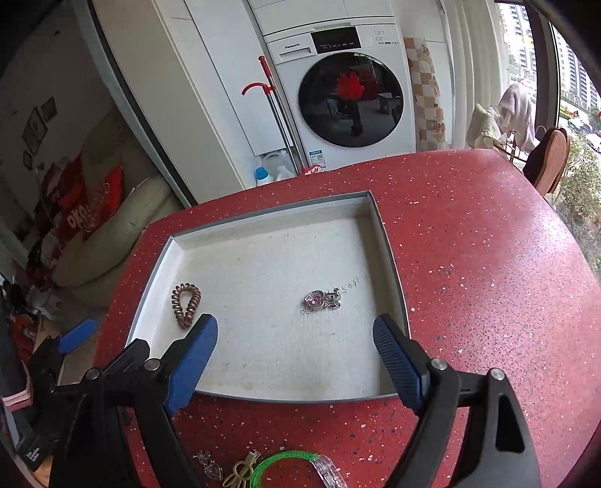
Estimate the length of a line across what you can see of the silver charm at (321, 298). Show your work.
Real size ≈ 3.4 cm
Edge pixels: (304, 300), (340, 297)
Size in pixels = √((340 − 304)² + (300 − 297)²) = 36 px
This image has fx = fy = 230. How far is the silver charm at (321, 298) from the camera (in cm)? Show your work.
Depth = focal length × real size ÷ size in pixels = 230 × 3.4 ÷ 36 = 21.7 cm
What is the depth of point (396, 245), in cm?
23.3
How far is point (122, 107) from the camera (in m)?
0.621
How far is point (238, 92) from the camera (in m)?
0.878
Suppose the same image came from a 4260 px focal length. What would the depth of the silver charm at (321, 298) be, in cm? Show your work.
Depth = focal length × real size ÷ size in pixels = 4260 × 3.4 ÷ 36 = 402.3 cm
